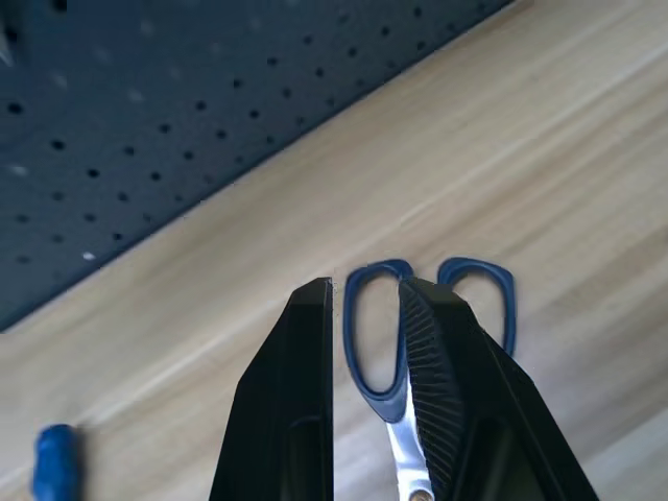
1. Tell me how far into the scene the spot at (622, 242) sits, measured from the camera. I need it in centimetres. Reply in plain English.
20.5 centimeters, roughly.
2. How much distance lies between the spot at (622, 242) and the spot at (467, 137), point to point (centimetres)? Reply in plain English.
Close to 10.6 centimeters.
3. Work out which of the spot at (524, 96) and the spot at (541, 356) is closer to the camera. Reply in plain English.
The closer one is the spot at (541, 356).
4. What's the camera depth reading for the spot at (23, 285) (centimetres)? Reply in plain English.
I'd say 27.6 centimeters.
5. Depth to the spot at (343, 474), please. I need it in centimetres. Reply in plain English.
It's 19.0 centimeters away.
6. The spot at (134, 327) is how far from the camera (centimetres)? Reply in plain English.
That's 26.5 centimeters.
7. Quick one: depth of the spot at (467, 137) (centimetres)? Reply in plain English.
Depth: 25.8 centimeters.
